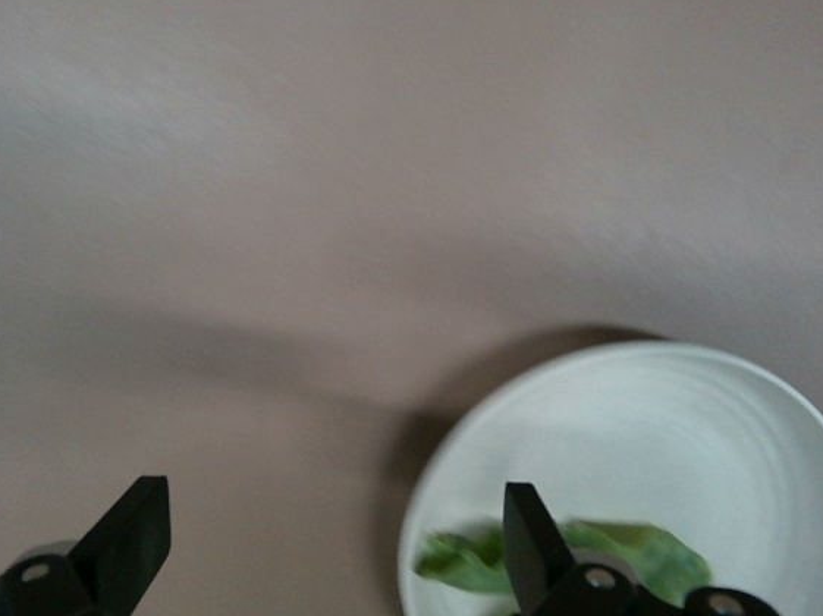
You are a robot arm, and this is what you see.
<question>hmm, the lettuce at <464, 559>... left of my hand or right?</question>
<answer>right</answer>
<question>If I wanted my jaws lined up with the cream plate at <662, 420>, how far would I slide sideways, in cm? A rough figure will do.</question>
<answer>right by 14 centimeters</answer>
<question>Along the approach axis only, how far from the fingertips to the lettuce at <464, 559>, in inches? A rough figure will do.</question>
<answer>approx. 3 inches</answer>
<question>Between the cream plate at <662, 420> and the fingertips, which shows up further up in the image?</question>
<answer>the cream plate at <662, 420></answer>
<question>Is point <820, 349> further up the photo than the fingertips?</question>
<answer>yes</answer>
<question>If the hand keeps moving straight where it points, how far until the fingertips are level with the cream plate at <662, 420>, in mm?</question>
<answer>approx. 89 millimeters</answer>
